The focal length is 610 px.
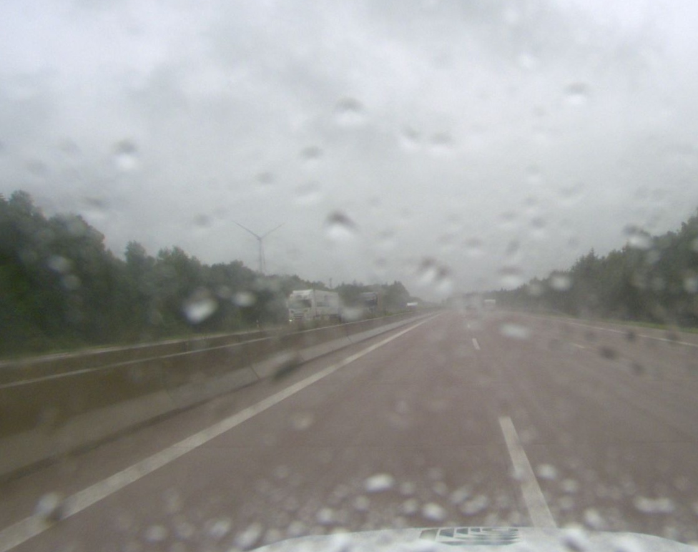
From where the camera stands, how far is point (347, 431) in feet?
24.1

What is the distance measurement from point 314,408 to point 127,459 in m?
3.08

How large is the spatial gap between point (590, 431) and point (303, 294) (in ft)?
209

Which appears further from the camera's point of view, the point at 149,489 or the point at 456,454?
the point at 456,454

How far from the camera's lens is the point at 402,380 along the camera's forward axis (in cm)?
1188

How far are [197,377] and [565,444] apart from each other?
618cm

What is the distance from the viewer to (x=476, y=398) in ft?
30.1

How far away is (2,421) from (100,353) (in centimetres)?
553

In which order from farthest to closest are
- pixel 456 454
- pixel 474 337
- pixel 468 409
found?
pixel 474 337
pixel 468 409
pixel 456 454

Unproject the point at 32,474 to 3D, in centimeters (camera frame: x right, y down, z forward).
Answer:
(-283, 181, 614)

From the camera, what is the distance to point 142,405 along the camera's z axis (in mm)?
8375

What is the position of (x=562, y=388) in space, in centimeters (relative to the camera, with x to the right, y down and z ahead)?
(370, 192, 988)

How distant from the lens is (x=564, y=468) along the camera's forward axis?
515cm

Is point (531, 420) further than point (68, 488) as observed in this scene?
Yes

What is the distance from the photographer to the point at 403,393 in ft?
33.4

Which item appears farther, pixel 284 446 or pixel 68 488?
pixel 284 446

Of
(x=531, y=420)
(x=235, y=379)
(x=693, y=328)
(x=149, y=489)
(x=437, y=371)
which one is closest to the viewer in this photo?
(x=149, y=489)

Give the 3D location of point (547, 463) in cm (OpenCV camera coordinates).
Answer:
(188, 175, 541)

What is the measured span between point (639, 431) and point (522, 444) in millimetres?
1519

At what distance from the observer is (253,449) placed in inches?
260

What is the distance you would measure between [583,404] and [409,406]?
2570 millimetres

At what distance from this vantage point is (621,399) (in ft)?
29.0

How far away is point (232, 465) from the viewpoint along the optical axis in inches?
236
